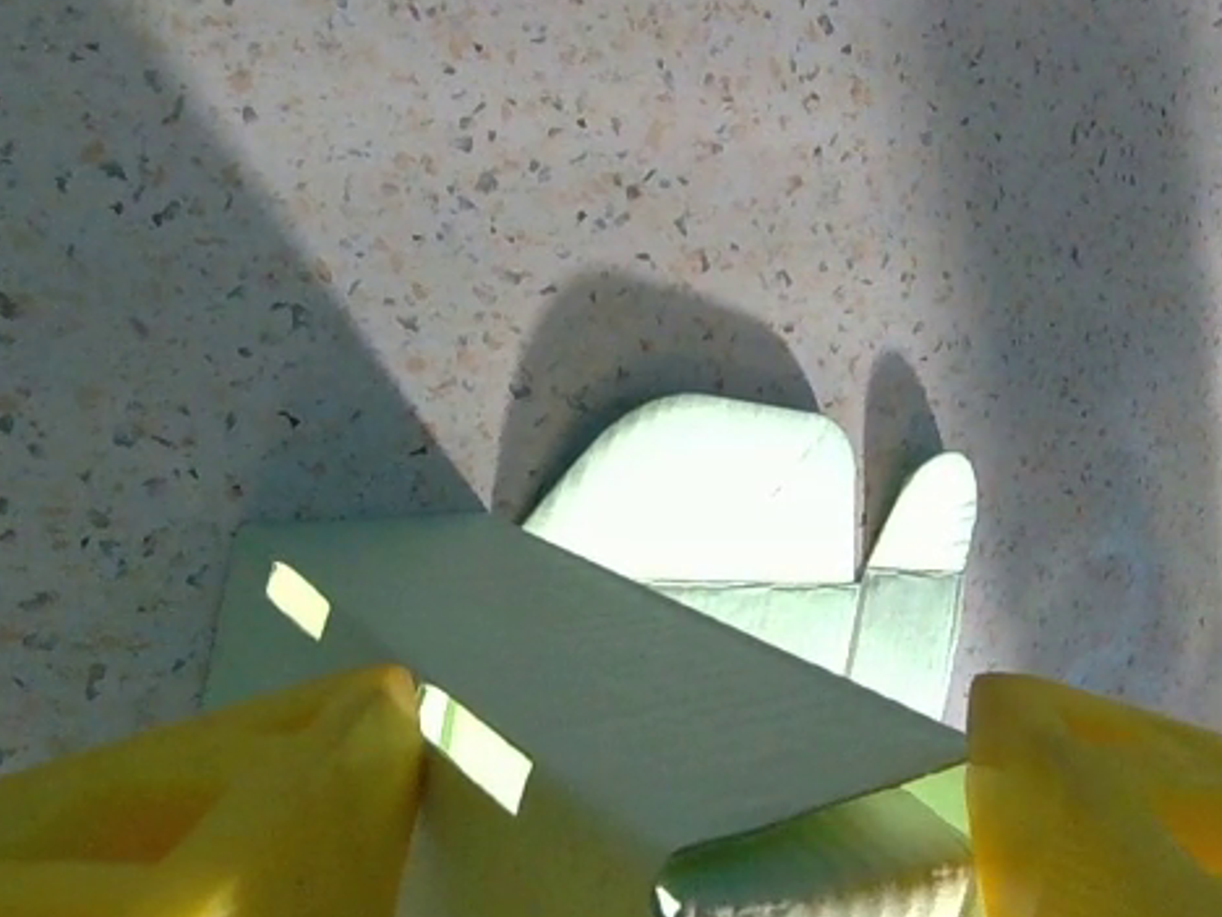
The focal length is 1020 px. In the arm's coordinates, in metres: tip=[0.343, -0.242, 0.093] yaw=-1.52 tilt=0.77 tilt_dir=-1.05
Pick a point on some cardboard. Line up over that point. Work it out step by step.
Cardboard: pixel (703, 805)
Going straight down, the gripper lands at: (684, 727)
Error right in the image: about -0.007 m
Error up in the image: about 0.000 m
Image right, in the arm's axes = (cos(yaw), sin(yaw)) = (cos(-1.52), sin(-1.52)) = (0.051, -0.999)
Image up, in the arm's axes = (-sin(yaw), cos(yaw)) = (0.999, 0.051)
Move = error right * image right + error up * image up = -0.007 * (0.051, -0.999) + 0.000 * (0.999, 0.051) = (0.000, 0.007) m
New position = tip + move = (0.343, -0.242) + (0.000, 0.007) = (0.343, -0.235) m
Length of the move = sqrt(0.000^2 + 0.007^2) = 0.007 m
Lined up to begin with (within 0.02 m)? 0.007 < 0.02, so yes
